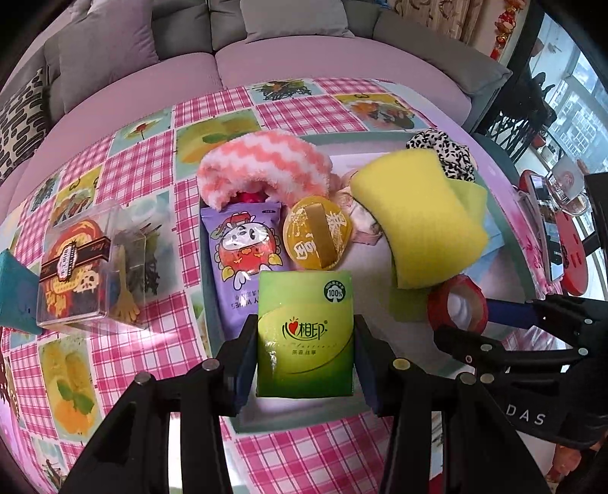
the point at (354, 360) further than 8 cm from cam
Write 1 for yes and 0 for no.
1
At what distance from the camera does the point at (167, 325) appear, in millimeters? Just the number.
163
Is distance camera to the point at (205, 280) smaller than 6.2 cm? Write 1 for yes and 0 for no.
0
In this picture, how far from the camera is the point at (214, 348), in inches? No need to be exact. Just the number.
5
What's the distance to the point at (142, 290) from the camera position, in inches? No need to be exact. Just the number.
7
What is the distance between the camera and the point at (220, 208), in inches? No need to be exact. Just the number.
7
